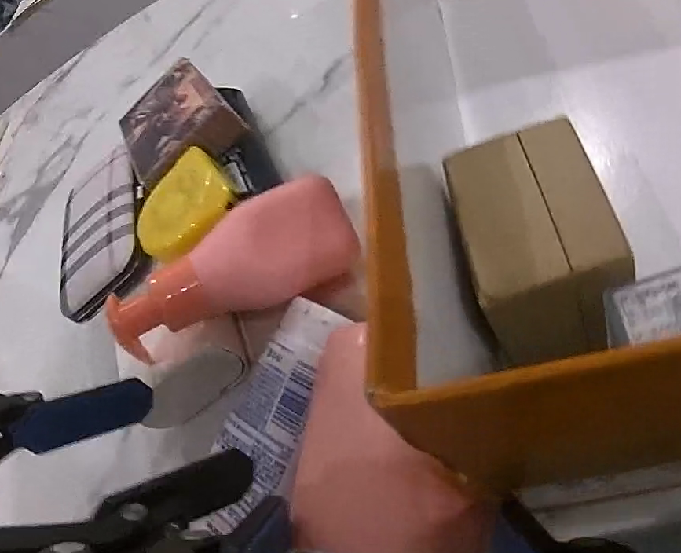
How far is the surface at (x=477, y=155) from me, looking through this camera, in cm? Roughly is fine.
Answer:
17 cm
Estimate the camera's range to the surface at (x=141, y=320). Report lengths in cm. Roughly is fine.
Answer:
21 cm
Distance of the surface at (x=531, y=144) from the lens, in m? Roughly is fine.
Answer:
0.17 m
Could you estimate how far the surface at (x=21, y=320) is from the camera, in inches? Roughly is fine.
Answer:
15 in
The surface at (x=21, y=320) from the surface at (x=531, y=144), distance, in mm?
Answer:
363 mm
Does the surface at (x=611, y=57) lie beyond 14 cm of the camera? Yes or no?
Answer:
Yes
